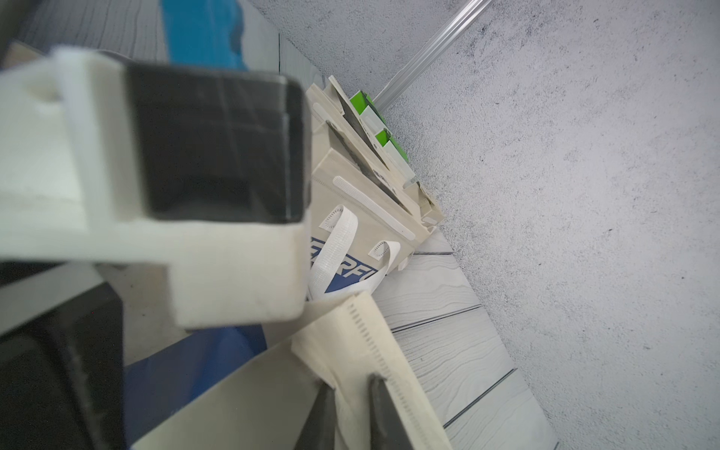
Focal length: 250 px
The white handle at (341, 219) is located 170 millimetres from the end effector's fingertips.
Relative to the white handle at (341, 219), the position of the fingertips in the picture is lower.
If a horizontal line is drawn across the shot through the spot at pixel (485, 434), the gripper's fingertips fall above it.
